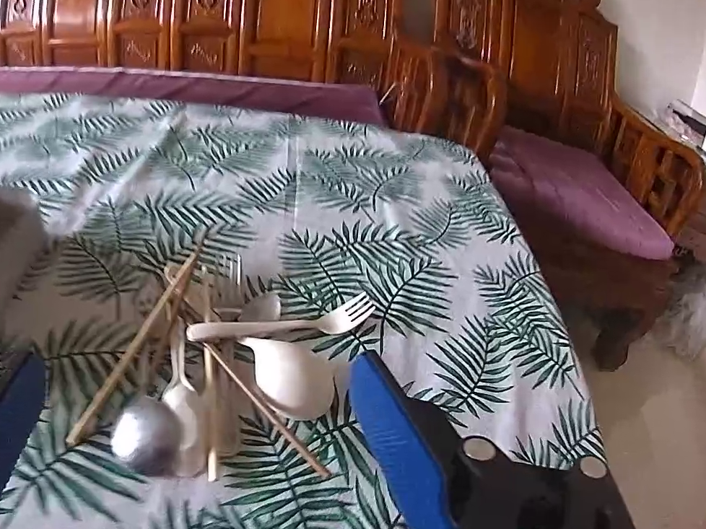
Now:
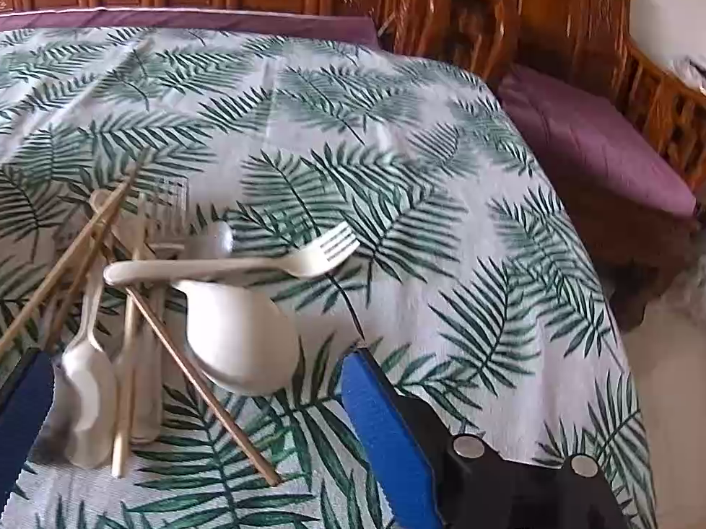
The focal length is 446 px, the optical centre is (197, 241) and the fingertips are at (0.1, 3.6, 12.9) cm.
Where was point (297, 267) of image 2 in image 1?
[328, 326]
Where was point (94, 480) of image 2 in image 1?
[194, 485]
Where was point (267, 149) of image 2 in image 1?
[297, 228]
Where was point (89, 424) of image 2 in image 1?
[189, 444]
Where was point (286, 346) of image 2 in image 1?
[325, 384]
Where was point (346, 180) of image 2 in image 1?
[361, 255]
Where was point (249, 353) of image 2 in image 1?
[300, 390]
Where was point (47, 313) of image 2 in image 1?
[141, 362]
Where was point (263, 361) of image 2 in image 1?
[310, 396]
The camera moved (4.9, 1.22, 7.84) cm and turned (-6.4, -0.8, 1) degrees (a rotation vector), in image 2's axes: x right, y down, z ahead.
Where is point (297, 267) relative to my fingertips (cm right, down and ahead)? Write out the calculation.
Same point in image 1: (328, 326)
Lens distortion: too large to triangulate
Depth ~ 26.3 cm
Right of the camera = (x - centre x) * depth / focal length = (297 - 197) * 26.3 / 446 = 5.9 cm
Down from the camera = (y - centre y) * depth / focal length = (267 - 241) * 26.3 / 446 = 1.5 cm
Offset = (right, down, depth) - fingertips = (5.9, 1.5, 26.3) - (0.1, 3.6, 12.9) = (5.8, -2.1, 13.4) cm
Between the fingers? no
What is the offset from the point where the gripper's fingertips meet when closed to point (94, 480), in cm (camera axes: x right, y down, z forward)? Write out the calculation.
Same point in image 1: (194, 485)
Lens distortion: too large to triangulate
Depth ~ 17.2 cm
Right of the camera ~ -4.5 cm
Down from the camera ~ 10.5 cm
Offset = (right, down, depth) - fingertips = (-4.5, 10.5, 17.2) - (0.1, 3.6, 12.9) = (-4.6, 6.9, 4.3) cm
Between the fingers? no
